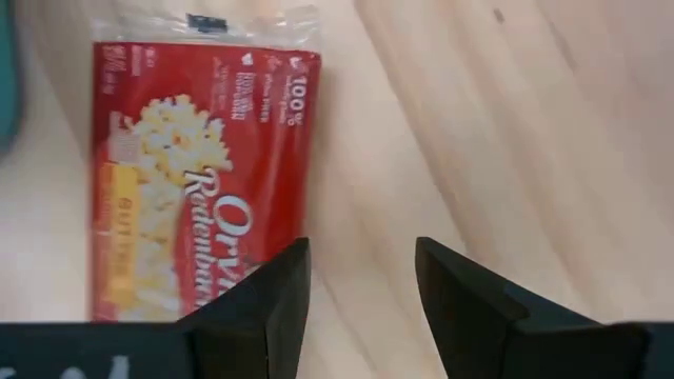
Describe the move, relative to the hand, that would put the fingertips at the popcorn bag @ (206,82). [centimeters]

5.5 cm to the left / 5.0 cm up / 3.0 cm forward

